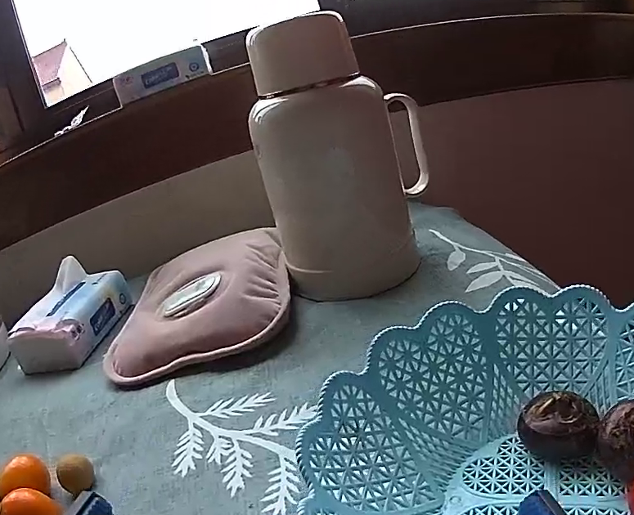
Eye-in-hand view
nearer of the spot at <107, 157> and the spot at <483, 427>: The spot at <483, 427>.
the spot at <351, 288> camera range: 43cm.
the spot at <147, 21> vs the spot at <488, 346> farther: The spot at <147, 21>.
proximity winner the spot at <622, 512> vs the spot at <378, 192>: The spot at <622, 512>.
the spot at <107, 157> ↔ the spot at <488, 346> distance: 56cm.
